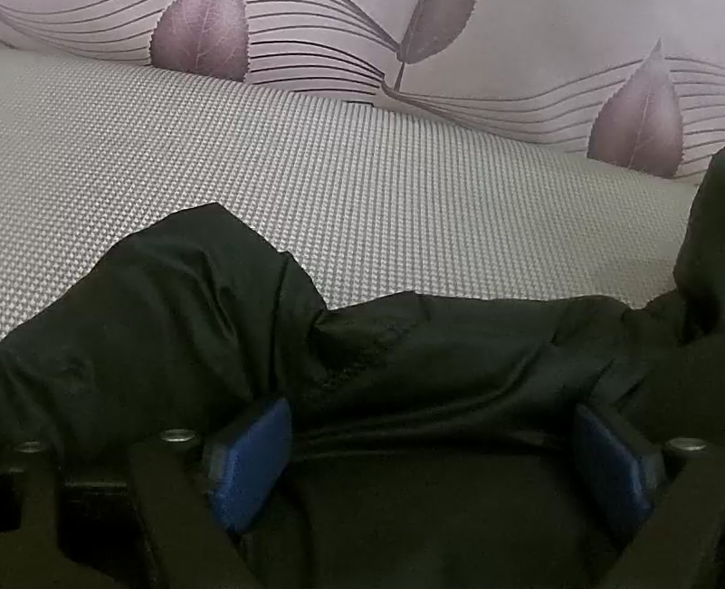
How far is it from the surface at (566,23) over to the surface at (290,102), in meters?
It's about 0.15 meters.
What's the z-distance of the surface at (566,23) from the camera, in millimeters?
Looks like 301 millimeters.
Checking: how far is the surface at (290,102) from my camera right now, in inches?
It's roughly 13 inches from the lens.
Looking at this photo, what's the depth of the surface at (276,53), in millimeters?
Its depth is about 342 millimeters.
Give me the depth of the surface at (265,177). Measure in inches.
Maybe 11 inches.
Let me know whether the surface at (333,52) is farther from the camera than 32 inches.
no
